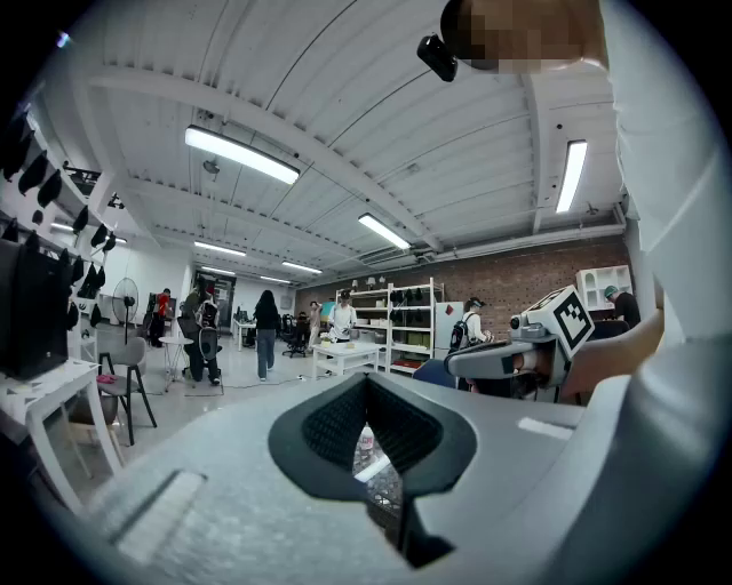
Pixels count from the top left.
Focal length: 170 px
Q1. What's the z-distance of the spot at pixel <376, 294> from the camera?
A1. 460 cm.

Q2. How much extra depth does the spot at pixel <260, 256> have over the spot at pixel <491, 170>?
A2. 299 cm.

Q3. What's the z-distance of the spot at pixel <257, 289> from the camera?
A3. 540 cm.

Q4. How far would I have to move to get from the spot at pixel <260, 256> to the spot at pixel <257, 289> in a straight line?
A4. 141 cm.

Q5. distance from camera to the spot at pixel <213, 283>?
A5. 493 cm.

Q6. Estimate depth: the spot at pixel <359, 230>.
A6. 344 cm.

